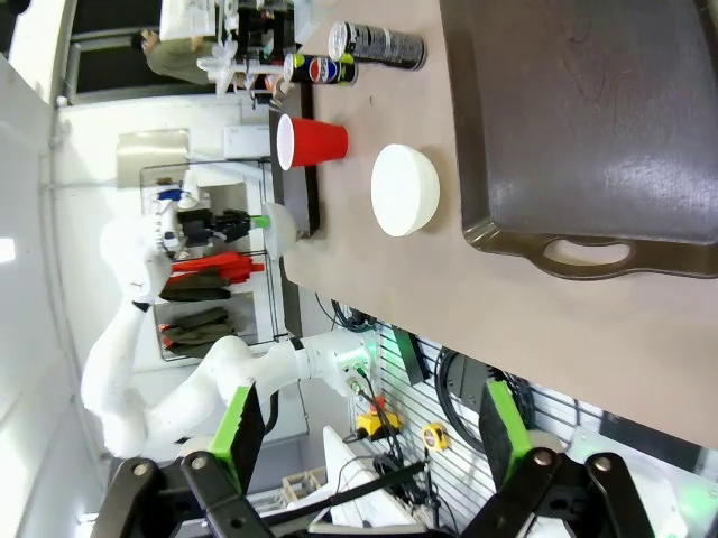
Question: Nearer to camera: pixel (62, 177), or pixel (174, 231)?
a: pixel (174, 231)
b: pixel (62, 177)
Answer: a

Question: What depth does the camera see pixel (220, 271) at?
a: 4.3 m
b: 1.4 m
c: 3.0 m
d: 2.1 m
Answer: a

Question: Checking: how far is pixel (220, 271) from pixel (503, 298)?
a: 0.4 m
b: 4.3 m
c: 0.9 m
d: 2.0 m
Answer: b

Question: Distance of pixel (503, 298) from the lens?
a: 0.9 m
b: 0.4 m
c: 0.6 m
Answer: b

